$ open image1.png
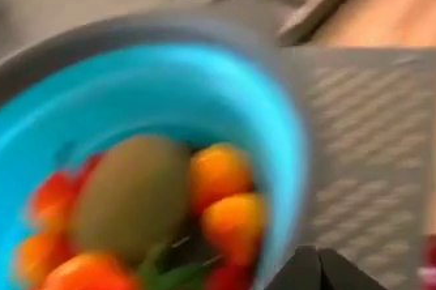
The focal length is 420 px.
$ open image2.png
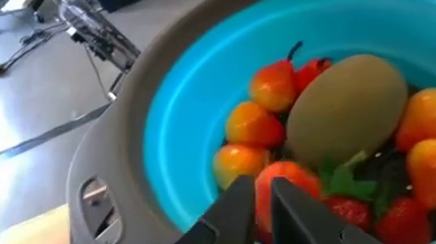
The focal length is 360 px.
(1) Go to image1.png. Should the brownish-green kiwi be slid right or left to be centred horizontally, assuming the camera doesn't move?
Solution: right
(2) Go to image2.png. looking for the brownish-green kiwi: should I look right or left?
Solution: right
